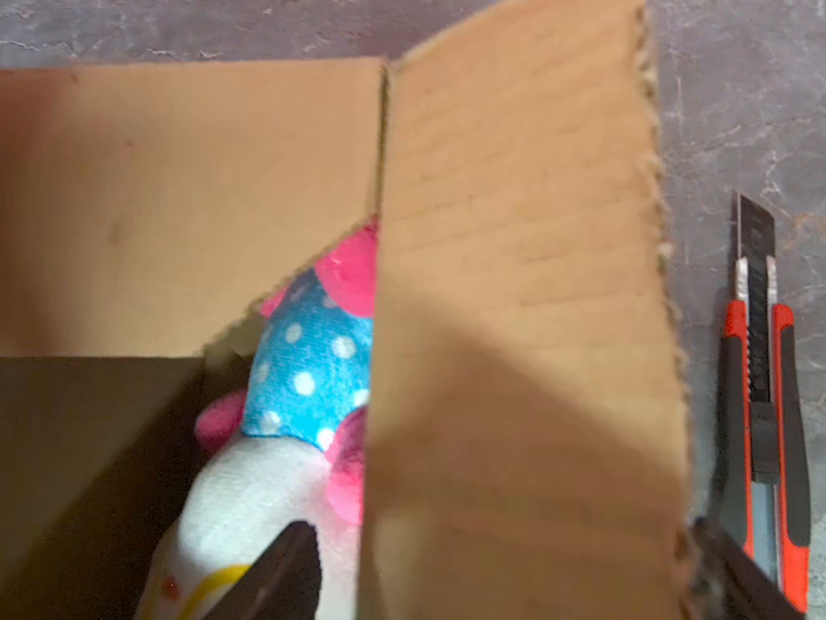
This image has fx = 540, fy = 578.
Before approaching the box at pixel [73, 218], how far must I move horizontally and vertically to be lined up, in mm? 94 millimeters to the left, then 37 millimeters up
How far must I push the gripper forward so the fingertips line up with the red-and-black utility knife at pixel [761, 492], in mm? 103 millimeters
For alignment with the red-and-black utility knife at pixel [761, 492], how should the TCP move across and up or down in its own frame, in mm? 119 millimeters to the right, then 108 millimeters down
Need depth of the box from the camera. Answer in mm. 124 millimeters
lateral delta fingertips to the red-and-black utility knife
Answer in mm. 119 millimeters to the right
